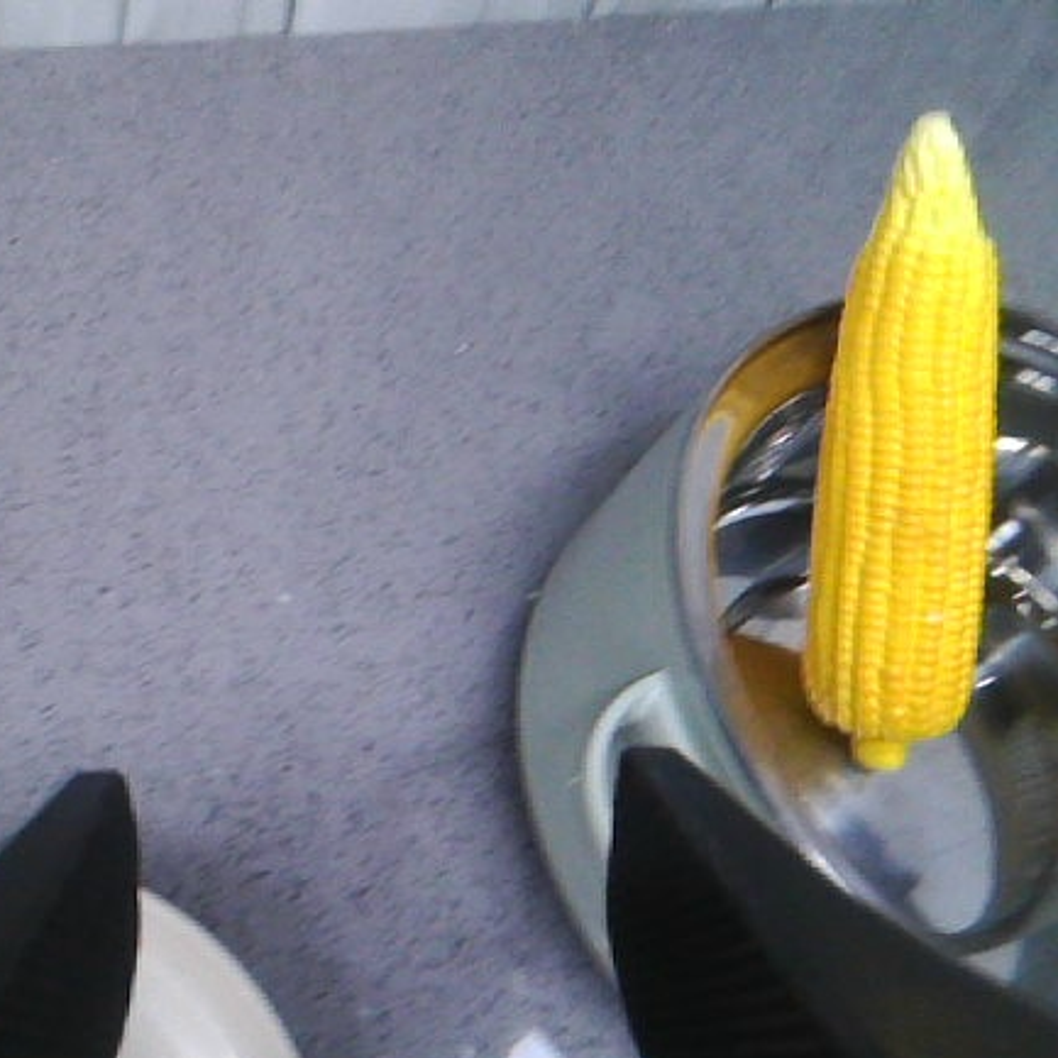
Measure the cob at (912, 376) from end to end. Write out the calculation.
Actual size: about 20.7 cm
Endpoints: (881, 769), (934, 114)
Size in the image = sqrt((934 - 881)^2 + (769 - 114)^2) = 657 px
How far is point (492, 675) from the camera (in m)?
0.441
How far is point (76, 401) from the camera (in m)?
0.461
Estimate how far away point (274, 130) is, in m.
0.565
